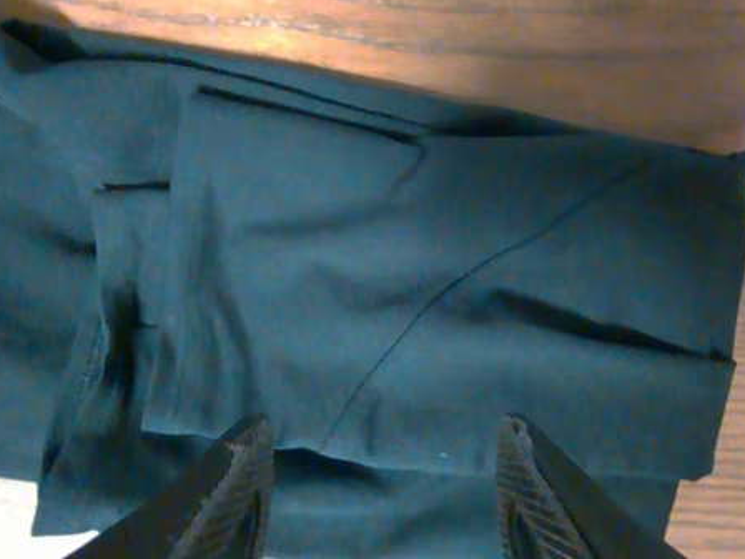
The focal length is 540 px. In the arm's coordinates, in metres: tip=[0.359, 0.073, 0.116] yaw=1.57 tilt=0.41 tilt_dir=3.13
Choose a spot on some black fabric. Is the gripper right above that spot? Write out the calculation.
Black fabric: pixel (193, 240)
Spot straight below the gripper: (385, 347)
Offset right in the image: about -0.071 m
Offset up in the image: about 0.039 m
Image right, in the arm's axes = (cos(yaw), sin(yaw)) = (cos(1.57), sin(1.57)) = (0.001, 1.000)
Image up, in the arm's axes = (-sin(yaw), cos(yaw)) = (-1.000, 0.001)
Move = offset right * image right + offset up * image up = -0.071 * (0.001, 1.000) + 0.039 * (-1.000, 0.001) = (-0.039, -0.071) m
Goal = tip + move = (0.359, 0.073) + (-0.039, -0.071) = (0.320, 0.002) m
Length of the move = sqrt((-0.039)^2 + (-0.071)^2) = 0.081 m
Lined up (within 0.02 m)? 0.081 >= 0.02, so no
